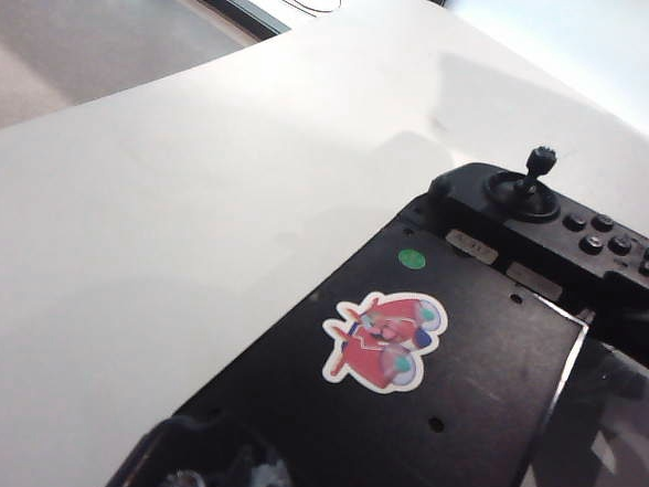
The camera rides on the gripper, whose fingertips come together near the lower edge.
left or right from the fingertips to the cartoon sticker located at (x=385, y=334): Right.
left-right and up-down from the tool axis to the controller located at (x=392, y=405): 0.033 m right / 0.024 m down.
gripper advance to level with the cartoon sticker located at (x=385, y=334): 0.064 m.
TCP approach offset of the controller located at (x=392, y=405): 0.041 m.
